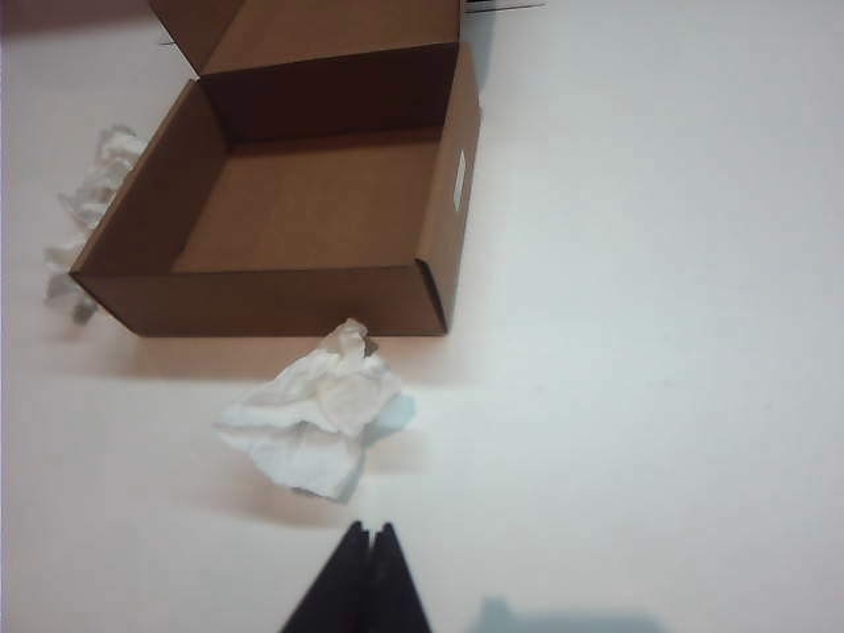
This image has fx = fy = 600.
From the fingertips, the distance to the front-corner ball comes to 200 millimetres.
